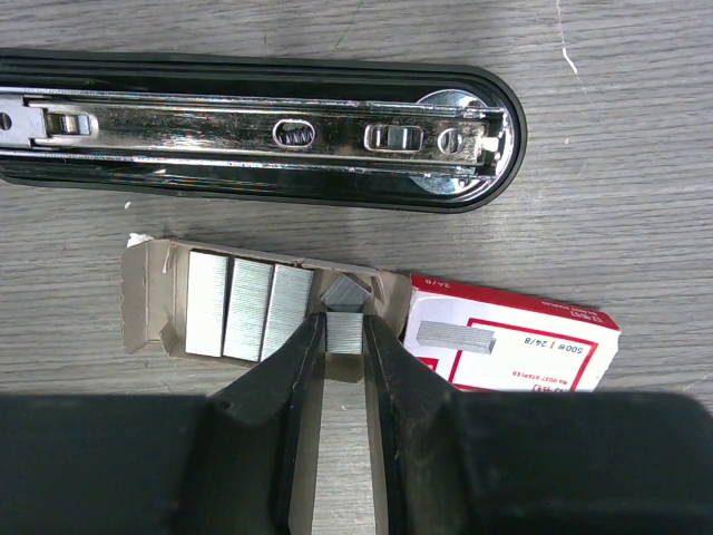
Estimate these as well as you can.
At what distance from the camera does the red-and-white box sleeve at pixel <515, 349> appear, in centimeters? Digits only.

14

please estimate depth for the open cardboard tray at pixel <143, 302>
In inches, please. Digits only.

6

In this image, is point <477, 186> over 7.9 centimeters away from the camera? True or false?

true

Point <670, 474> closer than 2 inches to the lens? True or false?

true

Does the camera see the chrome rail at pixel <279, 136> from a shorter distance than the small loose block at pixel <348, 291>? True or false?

true

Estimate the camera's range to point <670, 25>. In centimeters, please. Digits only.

12

